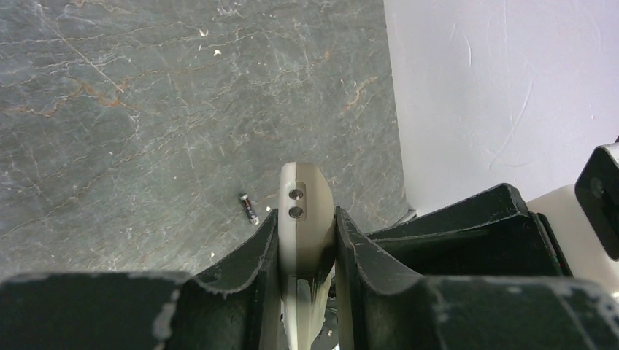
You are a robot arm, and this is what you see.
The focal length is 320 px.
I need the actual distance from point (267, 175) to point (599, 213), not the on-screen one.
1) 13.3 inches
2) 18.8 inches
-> 1)
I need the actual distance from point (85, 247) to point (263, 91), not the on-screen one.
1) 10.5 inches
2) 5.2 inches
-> 1)
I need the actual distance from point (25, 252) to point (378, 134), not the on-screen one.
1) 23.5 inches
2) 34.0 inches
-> 1)
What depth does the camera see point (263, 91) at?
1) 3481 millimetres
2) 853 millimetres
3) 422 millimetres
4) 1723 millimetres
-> 3)
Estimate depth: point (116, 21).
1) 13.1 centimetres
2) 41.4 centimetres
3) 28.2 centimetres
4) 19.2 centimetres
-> 3)
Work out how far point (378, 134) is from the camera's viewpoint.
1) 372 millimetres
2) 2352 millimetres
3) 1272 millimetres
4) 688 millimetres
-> 4)
